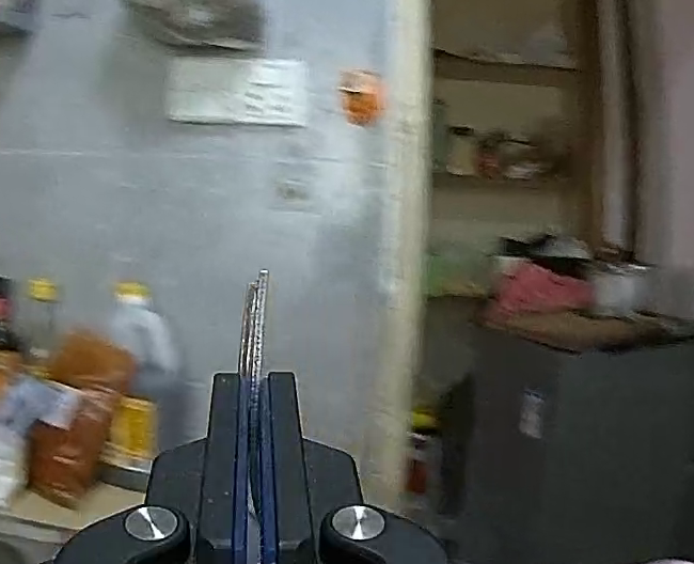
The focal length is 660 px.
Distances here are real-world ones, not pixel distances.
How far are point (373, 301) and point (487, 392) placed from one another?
2.844 feet

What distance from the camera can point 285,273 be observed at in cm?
83.7

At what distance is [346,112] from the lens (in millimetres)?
825

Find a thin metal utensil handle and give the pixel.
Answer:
(255, 323)

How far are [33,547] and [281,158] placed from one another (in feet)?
1.80

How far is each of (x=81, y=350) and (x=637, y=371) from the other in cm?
104.1

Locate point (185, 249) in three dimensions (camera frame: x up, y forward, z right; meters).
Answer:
(0.041, 0.828, -0.208)

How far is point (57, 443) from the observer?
692mm

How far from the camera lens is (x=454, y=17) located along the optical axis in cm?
214.7

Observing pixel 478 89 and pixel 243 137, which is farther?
pixel 478 89

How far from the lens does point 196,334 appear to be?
837 mm

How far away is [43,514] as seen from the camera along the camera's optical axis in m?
0.64

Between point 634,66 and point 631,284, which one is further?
point 634,66

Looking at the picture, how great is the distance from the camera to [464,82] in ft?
7.16

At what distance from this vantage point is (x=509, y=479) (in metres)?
1.42

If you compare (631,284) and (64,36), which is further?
(631,284)

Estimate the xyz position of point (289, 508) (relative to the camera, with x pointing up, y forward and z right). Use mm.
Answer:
(-32, 89, -7)

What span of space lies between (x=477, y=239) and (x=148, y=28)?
1591mm
